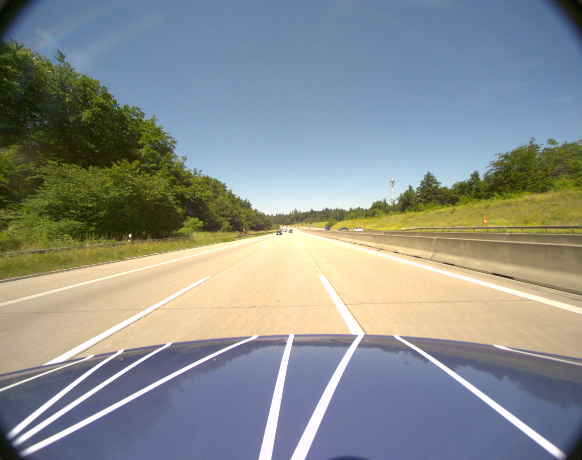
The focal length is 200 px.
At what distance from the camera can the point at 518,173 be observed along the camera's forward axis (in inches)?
1964

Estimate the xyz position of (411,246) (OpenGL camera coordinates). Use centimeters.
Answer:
(618, -71, -1063)

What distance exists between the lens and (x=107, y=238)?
16.8m

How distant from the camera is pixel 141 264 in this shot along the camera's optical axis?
1114cm

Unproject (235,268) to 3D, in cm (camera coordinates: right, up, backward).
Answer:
(-254, -161, -921)

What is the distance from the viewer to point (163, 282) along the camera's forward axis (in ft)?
23.0

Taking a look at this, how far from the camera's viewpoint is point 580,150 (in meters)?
49.5

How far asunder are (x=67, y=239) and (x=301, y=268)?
14.5m

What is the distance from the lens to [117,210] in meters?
17.0

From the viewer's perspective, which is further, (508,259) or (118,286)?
(118,286)

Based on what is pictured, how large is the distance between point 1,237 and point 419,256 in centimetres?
2469

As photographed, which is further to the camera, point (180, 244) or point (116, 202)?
point (180, 244)

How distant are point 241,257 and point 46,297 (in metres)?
7.81

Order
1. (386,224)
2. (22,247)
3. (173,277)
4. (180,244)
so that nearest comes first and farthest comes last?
(173,277) < (22,247) < (180,244) < (386,224)

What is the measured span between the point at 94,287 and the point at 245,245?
16.9 meters

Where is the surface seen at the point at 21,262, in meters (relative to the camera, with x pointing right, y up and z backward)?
(-11.24, -1.26, -8.48)

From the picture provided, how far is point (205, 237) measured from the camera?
26.5 m

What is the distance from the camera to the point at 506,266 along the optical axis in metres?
5.85

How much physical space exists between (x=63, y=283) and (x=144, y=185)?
538 inches

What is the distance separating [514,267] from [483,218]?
34.3 m

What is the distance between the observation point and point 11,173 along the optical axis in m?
15.6

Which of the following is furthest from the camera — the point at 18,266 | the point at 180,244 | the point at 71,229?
the point at 180,244

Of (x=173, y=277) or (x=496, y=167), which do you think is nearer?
(x=173, y=277)
